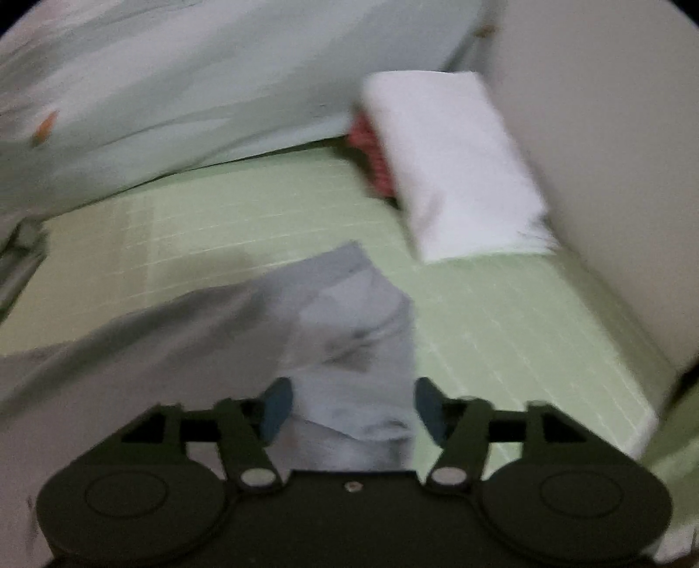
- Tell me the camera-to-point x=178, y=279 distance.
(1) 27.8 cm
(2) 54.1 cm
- (1)
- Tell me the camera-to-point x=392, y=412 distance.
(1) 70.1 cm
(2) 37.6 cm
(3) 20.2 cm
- (3)
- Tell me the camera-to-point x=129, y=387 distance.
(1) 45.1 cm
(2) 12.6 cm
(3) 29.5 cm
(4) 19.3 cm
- (4)
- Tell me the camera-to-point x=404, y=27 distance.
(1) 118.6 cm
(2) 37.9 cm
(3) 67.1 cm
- (2)
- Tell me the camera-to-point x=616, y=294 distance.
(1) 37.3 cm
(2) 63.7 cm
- (1)
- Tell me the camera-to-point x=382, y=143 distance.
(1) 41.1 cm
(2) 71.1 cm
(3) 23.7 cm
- (1)
